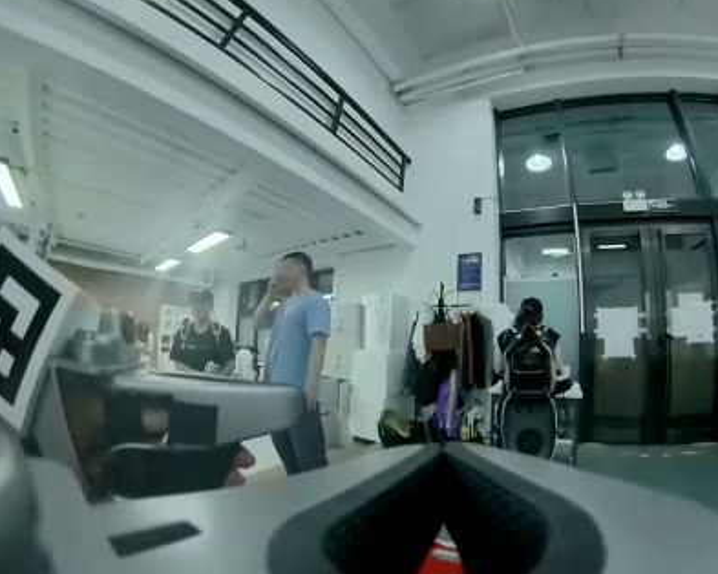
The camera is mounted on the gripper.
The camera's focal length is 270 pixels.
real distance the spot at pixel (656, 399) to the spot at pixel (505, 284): 2.15 metres
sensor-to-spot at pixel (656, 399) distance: 1.56 metres
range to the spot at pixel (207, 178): 2.85 metres
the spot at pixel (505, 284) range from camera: 2.93 metres
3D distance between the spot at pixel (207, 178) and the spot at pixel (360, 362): 2.58 metres
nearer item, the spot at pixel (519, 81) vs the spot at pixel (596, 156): the spot at pixel (596, 156)
